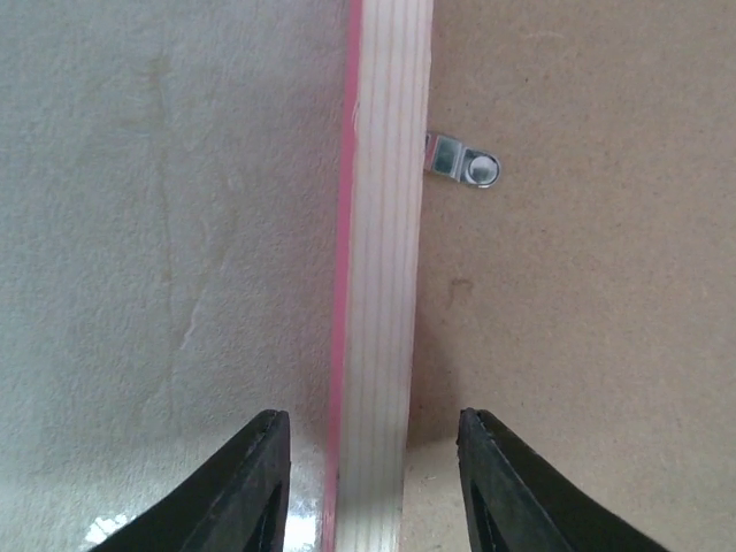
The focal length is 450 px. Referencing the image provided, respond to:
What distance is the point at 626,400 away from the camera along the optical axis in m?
0.11

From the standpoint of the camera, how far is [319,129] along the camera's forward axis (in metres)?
0.10

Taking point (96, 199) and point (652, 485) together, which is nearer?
point (96, 199)

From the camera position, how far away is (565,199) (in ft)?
0.35

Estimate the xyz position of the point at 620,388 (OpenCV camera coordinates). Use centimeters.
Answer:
(6.3, 2.8, 11.1)

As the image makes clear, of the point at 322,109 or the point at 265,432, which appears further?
the point at 322,109

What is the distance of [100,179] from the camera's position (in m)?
0.10

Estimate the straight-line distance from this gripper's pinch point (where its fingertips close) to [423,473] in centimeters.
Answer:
2.4

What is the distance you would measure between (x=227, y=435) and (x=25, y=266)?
0.185 feet

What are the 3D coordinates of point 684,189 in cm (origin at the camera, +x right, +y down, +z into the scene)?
(7.9, -2.2, 11.1)

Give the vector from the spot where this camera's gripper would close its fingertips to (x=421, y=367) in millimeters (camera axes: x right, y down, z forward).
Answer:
(11, -13, 11)

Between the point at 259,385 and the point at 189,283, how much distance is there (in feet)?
0.09

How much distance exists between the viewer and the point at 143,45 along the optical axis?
94mm

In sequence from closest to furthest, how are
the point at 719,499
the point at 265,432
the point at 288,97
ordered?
1. the point at 265,432
2. the point at 288,97
3. the point at 719,499

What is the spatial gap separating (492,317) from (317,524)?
0.218 feet

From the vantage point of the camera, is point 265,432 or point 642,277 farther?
point 642,277

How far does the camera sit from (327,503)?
0.349ft

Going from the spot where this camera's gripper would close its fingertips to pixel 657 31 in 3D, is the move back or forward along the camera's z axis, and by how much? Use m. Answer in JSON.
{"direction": "forward", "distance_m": 0.019}

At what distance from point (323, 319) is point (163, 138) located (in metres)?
0.05

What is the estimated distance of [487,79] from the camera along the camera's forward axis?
4.21 inches

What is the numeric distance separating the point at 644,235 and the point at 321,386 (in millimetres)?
87

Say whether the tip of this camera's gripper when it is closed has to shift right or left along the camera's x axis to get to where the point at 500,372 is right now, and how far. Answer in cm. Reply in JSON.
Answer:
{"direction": "right", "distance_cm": 3.0}

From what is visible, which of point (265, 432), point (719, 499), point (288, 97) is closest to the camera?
point (265, 432)

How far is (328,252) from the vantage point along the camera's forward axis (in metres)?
0.10

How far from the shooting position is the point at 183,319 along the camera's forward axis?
0.329ft

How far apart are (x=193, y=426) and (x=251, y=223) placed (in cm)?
4.8

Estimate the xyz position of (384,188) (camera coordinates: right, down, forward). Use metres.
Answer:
(0.003, -0.018, 0.089)
